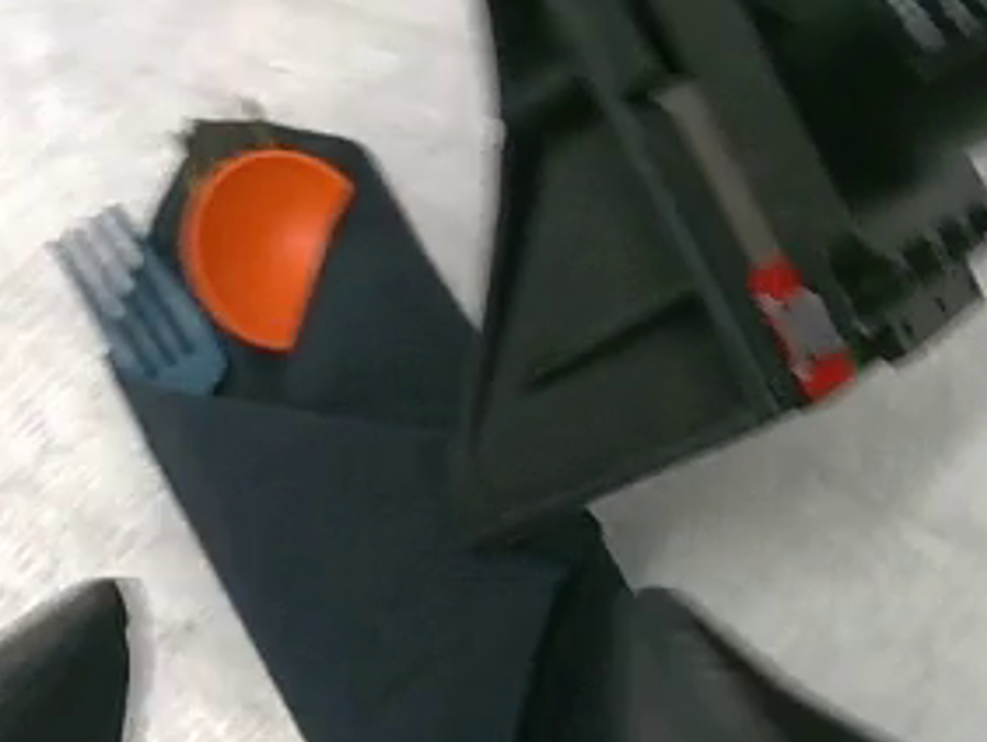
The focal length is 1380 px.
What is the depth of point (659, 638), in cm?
12.8
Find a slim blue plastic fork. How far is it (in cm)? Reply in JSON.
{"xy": [162, 341], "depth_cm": 31.2}
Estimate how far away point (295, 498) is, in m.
0.27
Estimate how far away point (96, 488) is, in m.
0.31
